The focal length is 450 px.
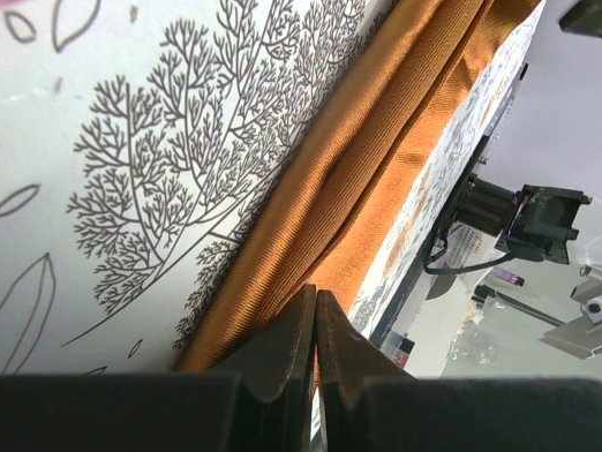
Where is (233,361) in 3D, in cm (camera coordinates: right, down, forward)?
(-1.3, 2.6, 8.5)

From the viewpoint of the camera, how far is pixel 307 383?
0.263 ft

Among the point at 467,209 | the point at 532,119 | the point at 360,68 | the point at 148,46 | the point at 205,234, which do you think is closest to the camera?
the point at 148,46

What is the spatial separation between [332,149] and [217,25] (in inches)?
1.87

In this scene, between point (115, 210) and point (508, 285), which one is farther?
point (508, 285)

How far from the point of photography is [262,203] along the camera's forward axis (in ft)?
0.357

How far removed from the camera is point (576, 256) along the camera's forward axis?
1.620 ft

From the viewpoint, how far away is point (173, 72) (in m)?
0.067

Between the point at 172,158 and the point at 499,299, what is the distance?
126.49 inches

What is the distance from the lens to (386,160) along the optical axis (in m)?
0.125

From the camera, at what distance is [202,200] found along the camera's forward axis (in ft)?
0.283

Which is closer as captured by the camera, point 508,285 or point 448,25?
point 448,25

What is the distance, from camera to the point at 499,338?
282.7 cm

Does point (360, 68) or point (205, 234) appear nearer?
point (205, 234)

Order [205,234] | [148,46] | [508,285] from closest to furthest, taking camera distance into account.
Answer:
[148,46], [205,234], [508,285]

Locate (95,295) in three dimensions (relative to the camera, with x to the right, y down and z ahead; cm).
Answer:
(-3.2, 1.1, 7.1)

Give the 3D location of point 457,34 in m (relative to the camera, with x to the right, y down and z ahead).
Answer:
(0.044, -0.054, 0.126)

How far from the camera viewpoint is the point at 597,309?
3.213 feet

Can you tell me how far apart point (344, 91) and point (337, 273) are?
61mm

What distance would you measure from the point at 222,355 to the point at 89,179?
0.181 ft

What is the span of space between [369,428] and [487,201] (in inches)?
22.23

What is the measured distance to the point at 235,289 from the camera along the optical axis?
0.103 m

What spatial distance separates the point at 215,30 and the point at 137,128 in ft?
0.065
